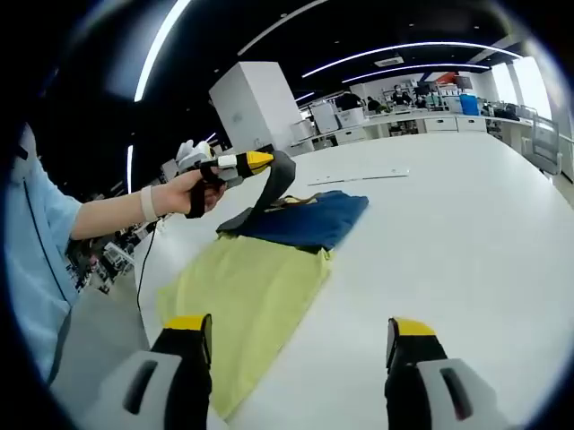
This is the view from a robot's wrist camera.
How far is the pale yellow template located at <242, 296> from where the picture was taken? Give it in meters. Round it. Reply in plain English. The camera sees the pale yellow template located at <242, 296> at a depth of 0.24m.
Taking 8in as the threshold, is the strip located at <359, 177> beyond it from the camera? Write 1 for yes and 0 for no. 1
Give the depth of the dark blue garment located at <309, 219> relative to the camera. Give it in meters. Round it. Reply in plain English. From the lens, the dark blue garment located at <309, 219> is about 0.34m away.
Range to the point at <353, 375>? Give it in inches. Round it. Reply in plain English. The estimated depth of the point at <353, 375> from the camera is 4in.
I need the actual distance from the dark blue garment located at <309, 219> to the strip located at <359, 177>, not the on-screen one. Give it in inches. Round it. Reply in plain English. The 3D distance between the dark blue garment located at <309, 219> and the strip located at <359, 177> comes to 9in.
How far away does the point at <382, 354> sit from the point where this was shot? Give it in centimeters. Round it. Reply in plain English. The distance from the camera to the point at <382, 354> is 12cm.
